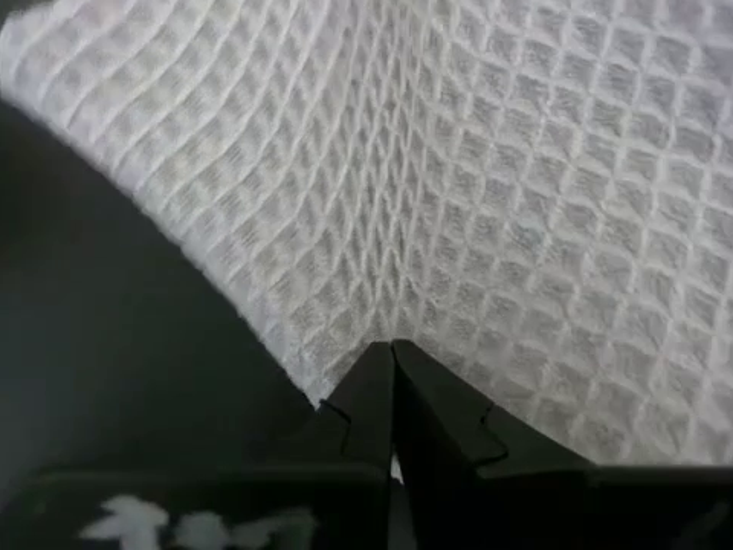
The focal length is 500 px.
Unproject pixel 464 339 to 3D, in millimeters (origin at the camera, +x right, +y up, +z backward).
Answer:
(21, -14, -107)

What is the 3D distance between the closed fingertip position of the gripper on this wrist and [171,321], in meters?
0.05

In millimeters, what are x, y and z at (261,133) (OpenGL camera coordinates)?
(-22, 30, -103)

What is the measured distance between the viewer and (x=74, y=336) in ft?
0.37

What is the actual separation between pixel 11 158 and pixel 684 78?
14.4 cm

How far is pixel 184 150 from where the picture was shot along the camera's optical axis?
3.97 inches

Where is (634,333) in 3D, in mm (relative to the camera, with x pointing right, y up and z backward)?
(52, -12, -99)

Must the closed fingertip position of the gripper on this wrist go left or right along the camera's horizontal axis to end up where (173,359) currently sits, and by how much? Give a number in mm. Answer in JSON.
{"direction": "left", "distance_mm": 48}

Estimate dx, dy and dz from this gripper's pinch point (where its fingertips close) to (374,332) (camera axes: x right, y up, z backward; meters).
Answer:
(-0.003, 0.007, 0.000)

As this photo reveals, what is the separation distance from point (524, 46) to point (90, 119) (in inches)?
3.52

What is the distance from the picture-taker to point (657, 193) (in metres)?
0.10

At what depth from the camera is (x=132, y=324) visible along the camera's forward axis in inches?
4.35

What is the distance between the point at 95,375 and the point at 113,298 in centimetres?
1.8

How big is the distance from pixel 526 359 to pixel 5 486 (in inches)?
4.99

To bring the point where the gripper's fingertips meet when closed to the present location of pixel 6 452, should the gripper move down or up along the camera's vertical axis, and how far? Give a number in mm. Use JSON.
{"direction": "down", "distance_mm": 24}

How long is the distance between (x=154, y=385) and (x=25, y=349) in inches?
1.34

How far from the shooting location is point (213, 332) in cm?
10.9

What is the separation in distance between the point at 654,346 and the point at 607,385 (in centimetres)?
1.2

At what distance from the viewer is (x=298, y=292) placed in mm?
107

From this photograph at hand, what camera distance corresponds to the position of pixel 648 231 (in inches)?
3.91

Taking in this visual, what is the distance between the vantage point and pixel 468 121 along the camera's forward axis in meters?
0.10

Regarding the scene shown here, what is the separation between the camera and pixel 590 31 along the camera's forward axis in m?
0.10
